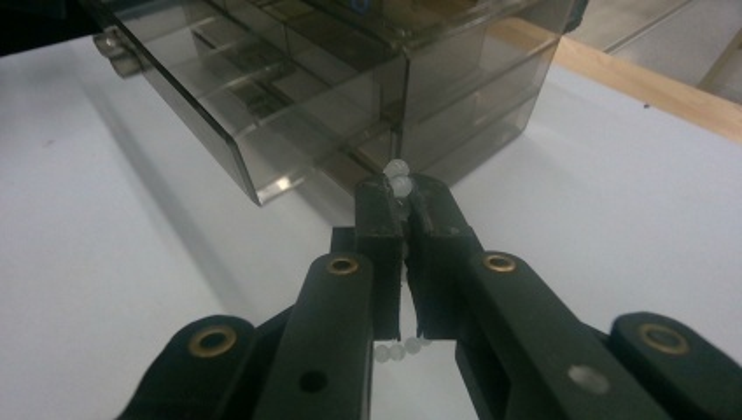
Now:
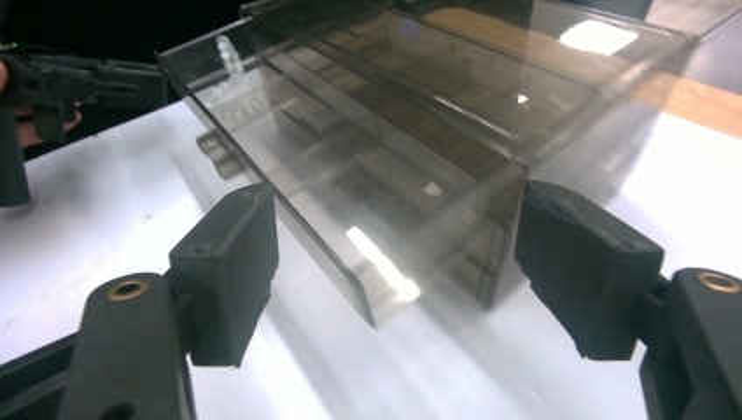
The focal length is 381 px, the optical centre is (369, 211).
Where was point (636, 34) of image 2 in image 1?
out of view
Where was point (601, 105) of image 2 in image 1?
[486, 18]
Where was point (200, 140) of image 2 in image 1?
[97, 39]
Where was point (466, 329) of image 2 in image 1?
hidden
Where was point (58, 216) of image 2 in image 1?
out of view
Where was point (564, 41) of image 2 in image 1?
out of view
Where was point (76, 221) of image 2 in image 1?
out of view
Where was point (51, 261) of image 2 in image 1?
out of view
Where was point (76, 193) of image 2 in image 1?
out of view
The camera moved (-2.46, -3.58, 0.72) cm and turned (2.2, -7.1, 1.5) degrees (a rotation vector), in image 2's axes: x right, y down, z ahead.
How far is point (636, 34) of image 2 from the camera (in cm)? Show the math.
Match in image 1: out of view, so can't triangulate
Depth ≈ 18.1 cm
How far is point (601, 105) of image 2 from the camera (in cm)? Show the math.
Match in image 1: (486, 18)
Lens distortion: small
Corrected for the turn = (486, 18) rotated by (-2.2, 7.1, -1.5) degrees = (532, 24)
Shift in y = 24 - 105 = -81 px
Pixels from centre = 24 - 211 = -187 px
Depth = (focal length * move down - pixels from centre * move ahead) / shift = (381 * (-3.58) - (-187) * 0.72) / (-81) = (-1363.98 - (-134.64)) / (-81) = -1229.34 / (-81) = 15.2 cm
